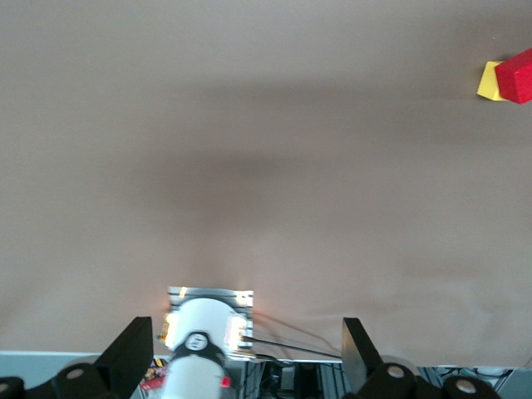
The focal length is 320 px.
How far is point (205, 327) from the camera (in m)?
0.703
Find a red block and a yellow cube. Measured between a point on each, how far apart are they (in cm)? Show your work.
Red block: pixel (517, 75), depth: about 42.3 cm
Yellow cube: pixel (488, 81), depth: about 49.5 cm
Gap across the image: about 2.2 cm
Depth gap = 49.5 - 42.3 = 7.2 cm
Distance = sqrt(gap across the image^2 + depth gap^2) = sqrt(2.2^2 + 7.2^2) = 7.5 cm
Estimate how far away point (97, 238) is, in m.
0.675
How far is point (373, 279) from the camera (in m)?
0.735
